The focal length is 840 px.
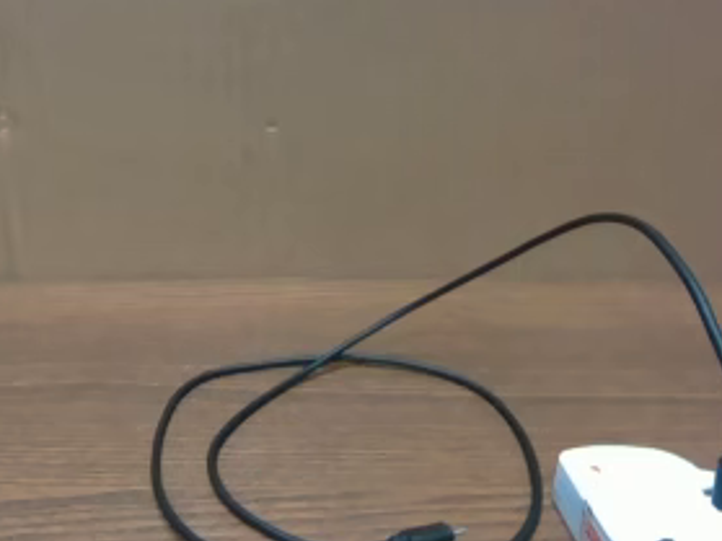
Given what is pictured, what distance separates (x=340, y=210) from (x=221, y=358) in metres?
0.162

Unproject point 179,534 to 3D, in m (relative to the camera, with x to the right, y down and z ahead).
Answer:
(-0.081, 0.118, 0.362)

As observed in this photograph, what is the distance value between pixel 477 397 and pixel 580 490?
0.130 metres

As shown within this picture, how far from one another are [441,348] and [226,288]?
16.4 cm

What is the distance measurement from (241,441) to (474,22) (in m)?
0.325

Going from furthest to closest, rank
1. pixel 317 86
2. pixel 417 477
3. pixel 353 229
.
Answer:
1. pixel 353 229
2. pixel 317 86
3. pixel 417 477

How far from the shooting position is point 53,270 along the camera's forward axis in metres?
0.610

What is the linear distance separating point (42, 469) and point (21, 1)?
0.323 metres

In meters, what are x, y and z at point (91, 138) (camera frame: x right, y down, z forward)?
(-0.191, -0.094, 0.579)

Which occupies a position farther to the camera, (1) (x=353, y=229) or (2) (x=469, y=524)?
(1) (x=353, y=229)

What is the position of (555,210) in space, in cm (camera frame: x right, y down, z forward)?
(13.6, -4.2, 64.3)

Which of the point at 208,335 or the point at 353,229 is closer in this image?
the point at 208,335

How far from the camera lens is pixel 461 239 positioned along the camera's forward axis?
0.642 m

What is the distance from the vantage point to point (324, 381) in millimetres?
495

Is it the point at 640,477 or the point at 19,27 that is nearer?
the point at 640,477

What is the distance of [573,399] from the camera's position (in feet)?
1.625

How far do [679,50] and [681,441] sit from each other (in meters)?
0.280

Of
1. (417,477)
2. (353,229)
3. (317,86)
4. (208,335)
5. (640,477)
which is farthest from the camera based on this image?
(353,229)

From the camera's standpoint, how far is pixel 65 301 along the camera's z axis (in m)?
0.576

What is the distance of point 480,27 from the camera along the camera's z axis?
587 millimetres

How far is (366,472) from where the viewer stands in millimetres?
417

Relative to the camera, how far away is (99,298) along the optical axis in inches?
22.99

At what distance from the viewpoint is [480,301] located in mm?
612
